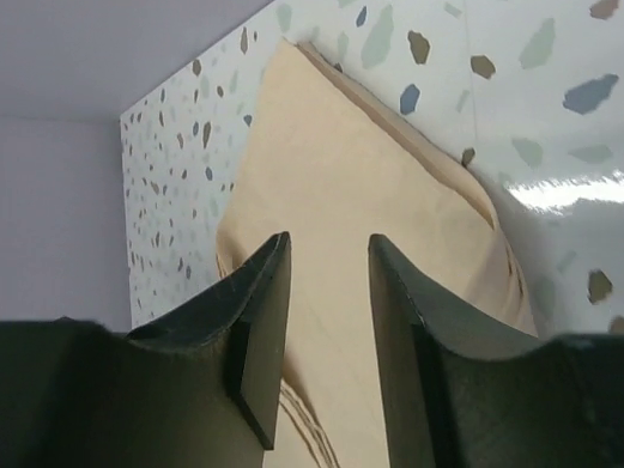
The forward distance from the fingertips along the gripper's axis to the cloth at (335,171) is 106 mm.
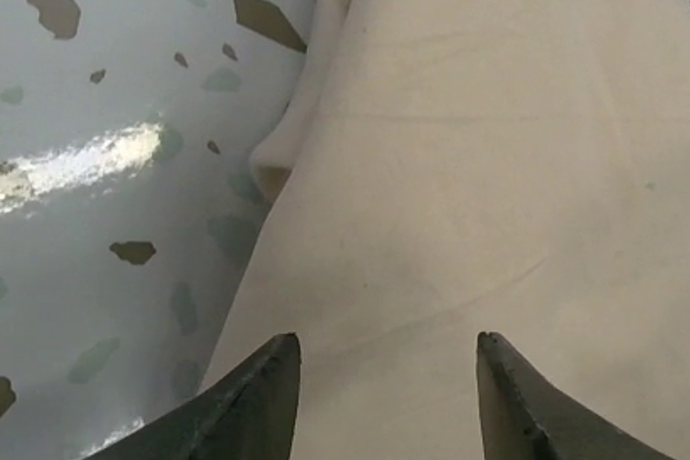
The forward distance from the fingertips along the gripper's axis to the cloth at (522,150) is 84 mm.
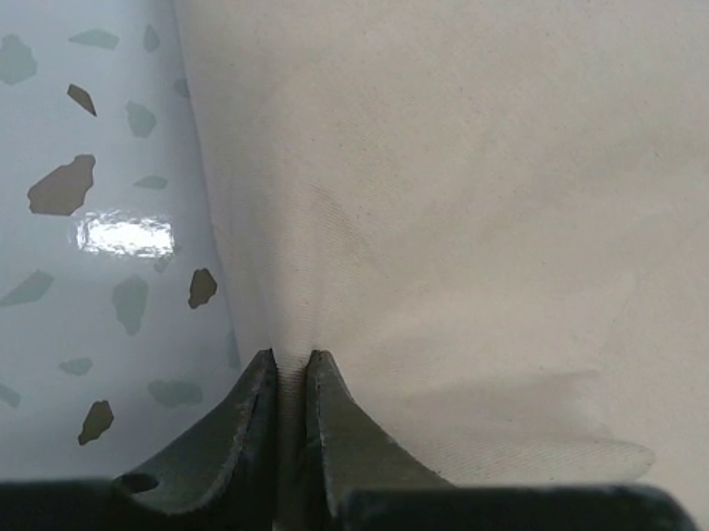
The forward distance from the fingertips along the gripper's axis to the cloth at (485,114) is 83 mm.
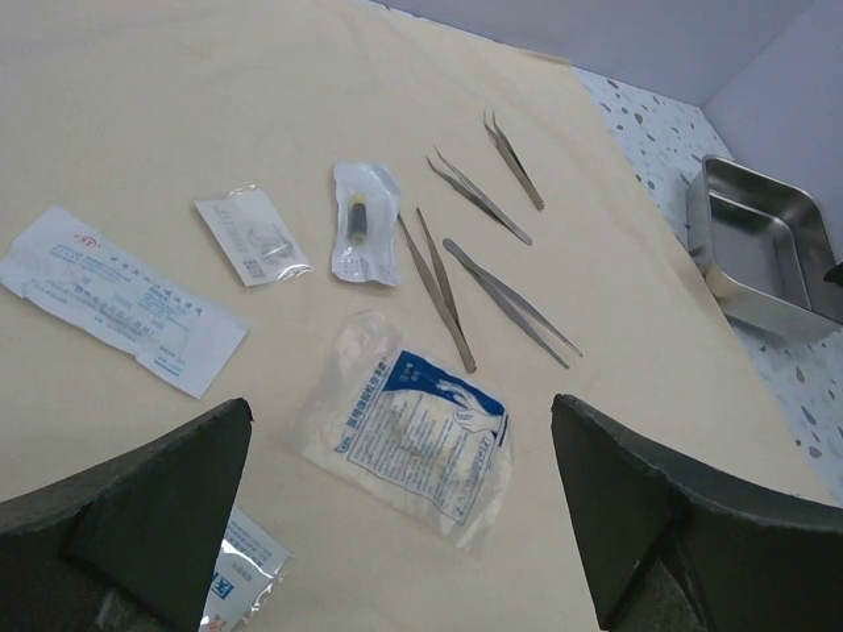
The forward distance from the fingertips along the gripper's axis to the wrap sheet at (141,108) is 241 mm.
